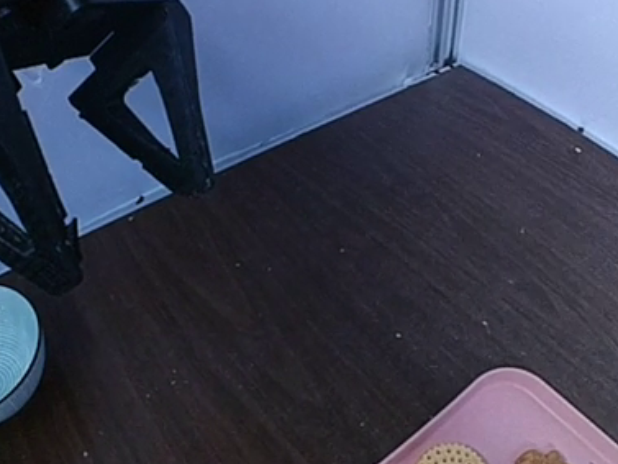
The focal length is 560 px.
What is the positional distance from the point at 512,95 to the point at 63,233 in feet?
1.987

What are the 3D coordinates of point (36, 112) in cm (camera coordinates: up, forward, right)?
(9.6, 40.7, -22.0)

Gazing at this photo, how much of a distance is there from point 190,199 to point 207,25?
0.164 m

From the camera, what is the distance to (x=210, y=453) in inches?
13.14

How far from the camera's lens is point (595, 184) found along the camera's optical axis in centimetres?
51.6

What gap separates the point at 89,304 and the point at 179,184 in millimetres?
238

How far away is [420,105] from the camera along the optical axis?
0.613 m

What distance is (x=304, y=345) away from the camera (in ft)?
1.292

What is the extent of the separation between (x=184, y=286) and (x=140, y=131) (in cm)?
22.2

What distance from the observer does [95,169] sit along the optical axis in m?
0.474

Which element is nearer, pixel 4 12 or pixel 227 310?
pixel 4 12

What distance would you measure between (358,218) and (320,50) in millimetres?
218

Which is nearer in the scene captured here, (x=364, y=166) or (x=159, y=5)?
(x=159, y=5)

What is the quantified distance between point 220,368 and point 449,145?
13.05 inches

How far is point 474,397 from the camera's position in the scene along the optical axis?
357 millimetres

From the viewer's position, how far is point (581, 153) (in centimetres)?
55.3

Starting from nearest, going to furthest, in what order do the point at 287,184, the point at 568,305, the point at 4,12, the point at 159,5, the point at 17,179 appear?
1. the point at 17,179
2. the point at 4,12
3. the point at 159,5
4. the point at 568,305
5. the point at 287,184

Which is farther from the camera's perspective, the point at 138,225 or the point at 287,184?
the point at 287,184

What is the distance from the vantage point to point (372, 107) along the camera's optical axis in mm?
610

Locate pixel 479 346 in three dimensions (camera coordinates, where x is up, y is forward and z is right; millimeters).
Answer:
(-84, 391, 125)

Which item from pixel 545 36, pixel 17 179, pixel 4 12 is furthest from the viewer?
pixel 545 36

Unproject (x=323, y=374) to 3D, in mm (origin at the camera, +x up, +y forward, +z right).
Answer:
(-98, 376, 11)

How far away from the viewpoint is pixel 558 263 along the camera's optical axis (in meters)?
0.445
